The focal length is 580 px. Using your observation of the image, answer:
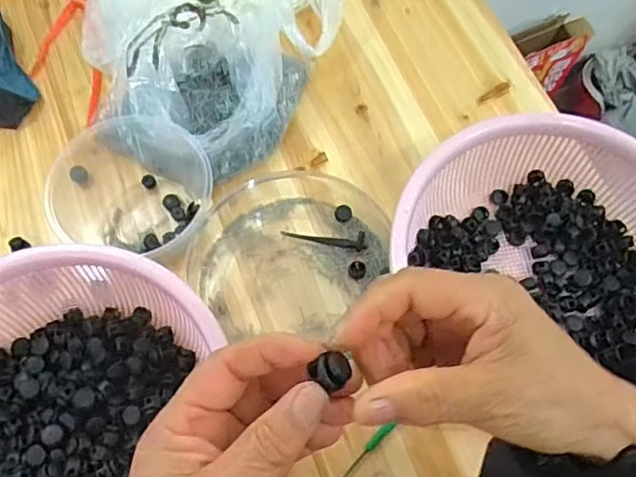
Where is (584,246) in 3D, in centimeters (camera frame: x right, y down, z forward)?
(26.3, 0.8, 57.1)

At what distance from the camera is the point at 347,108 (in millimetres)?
656

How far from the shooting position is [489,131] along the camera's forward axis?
1.721ft

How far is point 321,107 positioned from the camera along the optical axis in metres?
0.66

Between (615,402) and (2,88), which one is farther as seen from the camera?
(2,88)

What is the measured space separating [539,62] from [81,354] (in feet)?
3.60

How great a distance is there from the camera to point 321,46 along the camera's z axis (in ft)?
2.16

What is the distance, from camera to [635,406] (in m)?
0.25

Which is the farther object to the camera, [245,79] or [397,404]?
[245,79]

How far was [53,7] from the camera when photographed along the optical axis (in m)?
0.71

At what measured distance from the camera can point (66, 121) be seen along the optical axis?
0.65 m

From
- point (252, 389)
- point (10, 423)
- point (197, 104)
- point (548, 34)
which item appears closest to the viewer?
point (252, 389)

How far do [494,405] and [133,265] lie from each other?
0.34 m

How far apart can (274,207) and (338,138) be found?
0.367 ft

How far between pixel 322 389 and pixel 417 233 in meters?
0.34

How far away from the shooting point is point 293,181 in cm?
62.4

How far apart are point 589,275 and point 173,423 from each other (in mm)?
455

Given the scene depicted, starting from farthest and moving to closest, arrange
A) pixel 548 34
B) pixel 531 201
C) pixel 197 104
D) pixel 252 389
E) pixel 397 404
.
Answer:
1. pixel 548 34
2. pixel 197 104
3. pixel 531 201
4. pixel 252 389
5. pixel 397 404

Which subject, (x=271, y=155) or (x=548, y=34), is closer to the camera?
(x=271, y=155)

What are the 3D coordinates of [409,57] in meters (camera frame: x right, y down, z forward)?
(0.108, -0.213, 0.684)

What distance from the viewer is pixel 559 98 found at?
1446 millimetres

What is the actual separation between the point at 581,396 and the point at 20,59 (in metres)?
0.68

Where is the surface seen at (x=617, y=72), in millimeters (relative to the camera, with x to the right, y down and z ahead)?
(717, -397, 1383)
